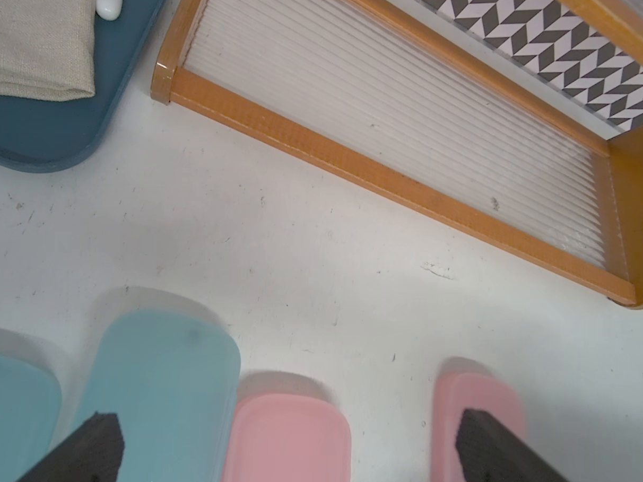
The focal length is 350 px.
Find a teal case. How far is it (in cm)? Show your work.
Pixel: (168, 375)
Edge pixels: (80, 399), (228, 429)
Span in pixels = √((228 − 80)² + (429 − 399)²) = 151 px
Real span ≈ 8.1 cm
Distance = focal length × real span / span in pixels = 350 × 8.1 / 151 = 18.8 cm
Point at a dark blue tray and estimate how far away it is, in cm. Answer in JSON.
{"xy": [8, 127], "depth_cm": 20.9}
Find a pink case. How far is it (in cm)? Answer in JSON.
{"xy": [289, 439], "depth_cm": 21.5}
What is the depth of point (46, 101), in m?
0.219
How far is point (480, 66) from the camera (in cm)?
37.8
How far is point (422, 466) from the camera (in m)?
0.248
